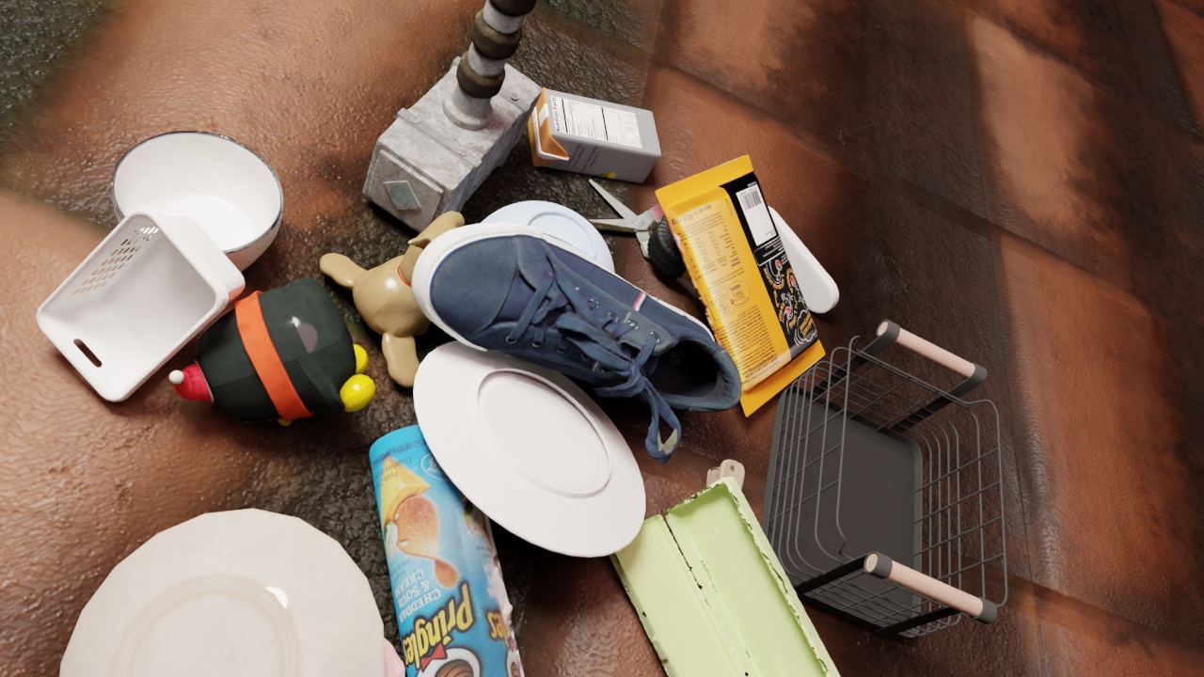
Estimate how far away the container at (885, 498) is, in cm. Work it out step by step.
Endpoints: (885, 320), (883, 635)
Actual span: about 27.4 cm
Span in pixels = sqrt((885 - 883)^2 + (635 - 320)^2) = 315 px
Focal length: about 860 px
Distance = focal length * actual span / span in pixels = 860 * 27.4 / 315 = 74.8 cm
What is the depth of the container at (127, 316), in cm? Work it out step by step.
Endpoints: (68, 361), (206, 234)
Actual span: about 12.6 cm
Span in pixels = sqrt((206 - 68)^2 + (361 - 234)^2) = 188 px
Distance = focal length * actual span / span in pixels = 860 * 12.6 / 188 = 57.6 cm
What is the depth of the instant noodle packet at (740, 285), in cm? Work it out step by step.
Endpoints: (700, 171), (786, 386)
Actual span: about 22.1 cm
Span in pixels = sqrt((786 - 700)^2 + (386 - 171)^2) = 232 px
Distance = focal length * actual span / span in pixels = 860 * 22.1 / 232 = 81.9 cm
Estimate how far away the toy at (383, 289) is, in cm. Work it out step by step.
Endpoints: (456, 212), (405, 387)
Actual span: about 14.5 cm
Span in pixels = sqrt((456 - 405)^2 + (387 - 212)^2) = 182 px
Distance = focal length * actual span / span in pixels = 860 * 14.5 / 182 = 68.5 cm
